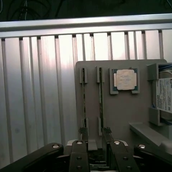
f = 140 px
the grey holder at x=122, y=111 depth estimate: 312 mm
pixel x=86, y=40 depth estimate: 323 mm
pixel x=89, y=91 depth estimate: 312 mm
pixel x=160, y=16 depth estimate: 325 mm
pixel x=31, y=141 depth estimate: 316 mm
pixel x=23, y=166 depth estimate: 77 mm
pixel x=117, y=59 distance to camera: 321 mm
